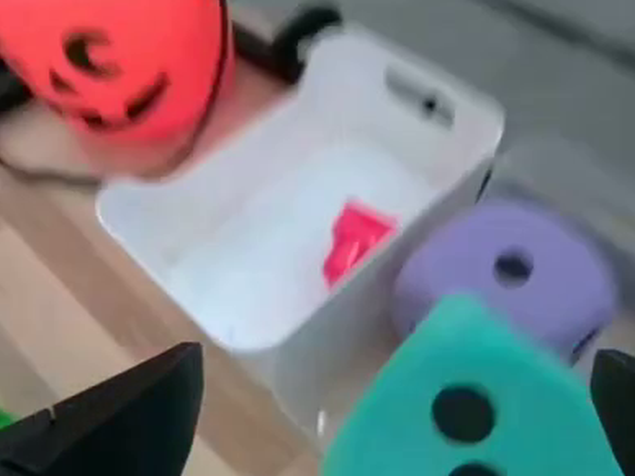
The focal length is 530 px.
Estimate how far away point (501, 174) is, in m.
0.282
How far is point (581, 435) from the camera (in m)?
0.142
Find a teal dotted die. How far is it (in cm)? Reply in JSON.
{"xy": [483, 431], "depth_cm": 14.6}
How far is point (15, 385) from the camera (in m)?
0.314
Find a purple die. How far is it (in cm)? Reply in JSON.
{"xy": [506, 283], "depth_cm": 23.6}
